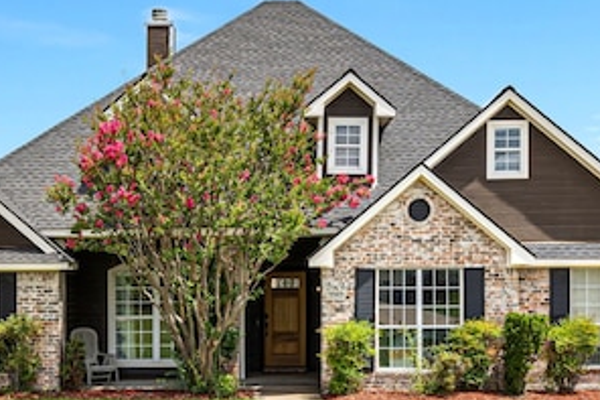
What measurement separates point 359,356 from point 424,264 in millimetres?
2056

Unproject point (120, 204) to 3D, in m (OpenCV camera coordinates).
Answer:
(-3.05, 0.07, 19.38)

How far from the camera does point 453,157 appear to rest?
22342 mm

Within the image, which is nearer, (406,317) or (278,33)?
(406,317)

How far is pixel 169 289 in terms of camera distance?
20.1 metres

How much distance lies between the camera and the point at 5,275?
68.1 feet

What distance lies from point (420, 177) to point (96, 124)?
229 inches

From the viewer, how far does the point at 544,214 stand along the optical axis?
22.1 m

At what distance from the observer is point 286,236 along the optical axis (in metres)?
19.6

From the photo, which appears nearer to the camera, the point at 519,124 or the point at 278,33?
the point at 519,124

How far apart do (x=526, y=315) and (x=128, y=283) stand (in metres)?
7.80

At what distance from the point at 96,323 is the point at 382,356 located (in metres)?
5.97

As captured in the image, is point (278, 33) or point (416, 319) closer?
point (416, 319)

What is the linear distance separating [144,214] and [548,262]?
23.8 feet

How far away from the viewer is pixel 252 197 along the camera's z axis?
19.6 meters

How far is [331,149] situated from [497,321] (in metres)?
4.96

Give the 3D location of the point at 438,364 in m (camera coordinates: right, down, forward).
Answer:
(2.43, 2.88, 20.29)

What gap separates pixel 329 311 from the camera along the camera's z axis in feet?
67.7

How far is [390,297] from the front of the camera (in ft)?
68.3

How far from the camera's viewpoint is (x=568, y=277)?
21.2m

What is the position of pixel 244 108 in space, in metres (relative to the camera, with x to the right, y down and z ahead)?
(-1.05, -1.72, 21.50)
